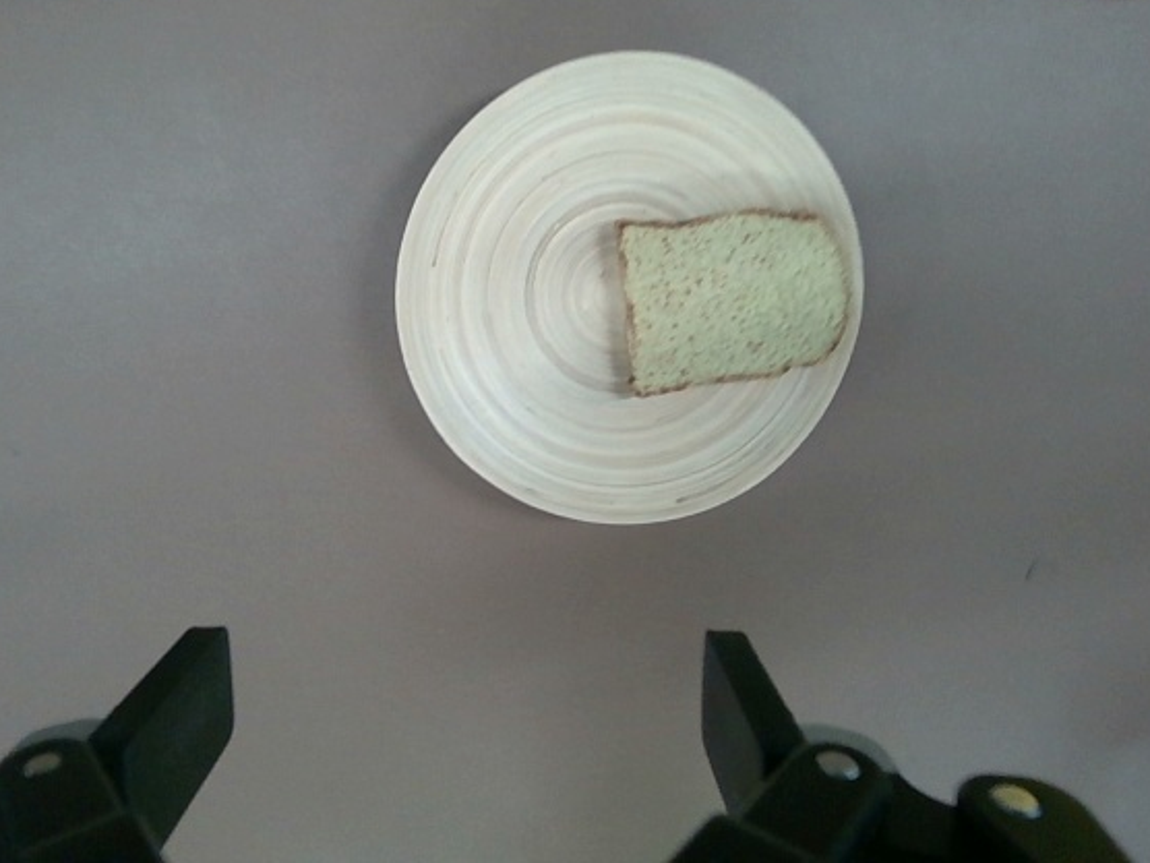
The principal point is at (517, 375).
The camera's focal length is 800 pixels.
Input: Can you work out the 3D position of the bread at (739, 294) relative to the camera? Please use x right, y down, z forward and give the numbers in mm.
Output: (144, -52, 520)
